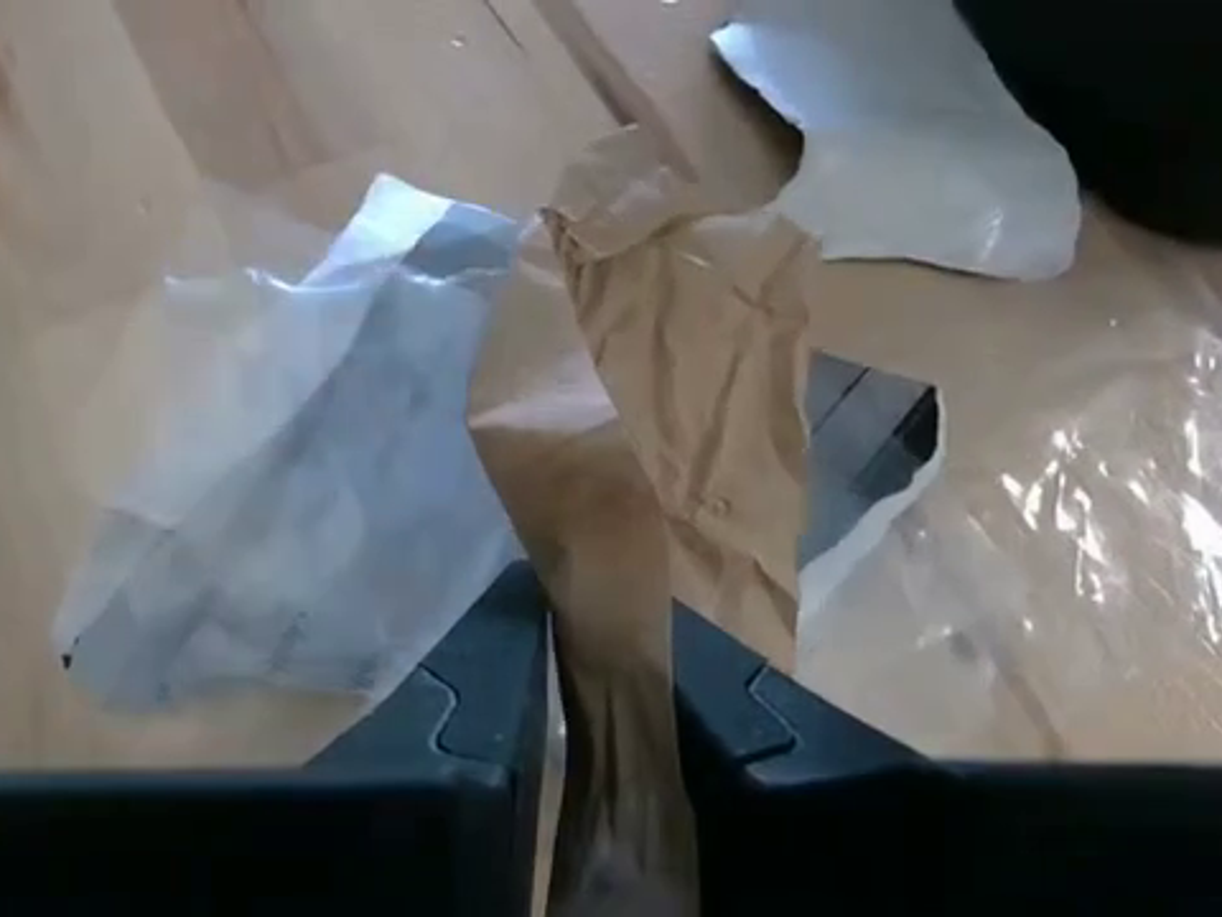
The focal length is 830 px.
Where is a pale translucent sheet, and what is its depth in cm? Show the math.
Location: (281, 472)
Opposite edges: (253, 690), (414, 188)
Size in the image = sqrt((414 - 253)^2 + (690 - 188)^2) = 527 px
Physical size ≈ 10.6 cm
Distance from the camera = focal length * physical size / size in the image = 830 * 10.6 / 527 = 16.7 cm
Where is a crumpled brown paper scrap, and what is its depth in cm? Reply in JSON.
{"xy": [663, 383], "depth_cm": 12.2}
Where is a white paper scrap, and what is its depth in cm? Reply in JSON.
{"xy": [915, 141], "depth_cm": 18.8}
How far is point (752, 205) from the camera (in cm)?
18.2
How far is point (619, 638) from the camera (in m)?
0.084
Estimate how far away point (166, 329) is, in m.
0.163
